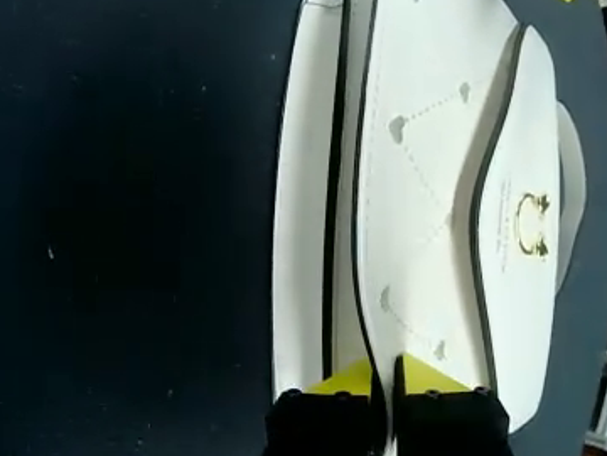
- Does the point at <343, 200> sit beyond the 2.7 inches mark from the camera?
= yes
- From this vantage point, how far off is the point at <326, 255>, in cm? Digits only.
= 14.2
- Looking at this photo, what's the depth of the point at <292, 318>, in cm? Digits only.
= 13.6
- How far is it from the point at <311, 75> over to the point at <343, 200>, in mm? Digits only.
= 54
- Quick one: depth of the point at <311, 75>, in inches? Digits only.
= 5.4
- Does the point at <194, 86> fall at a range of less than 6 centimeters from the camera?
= no
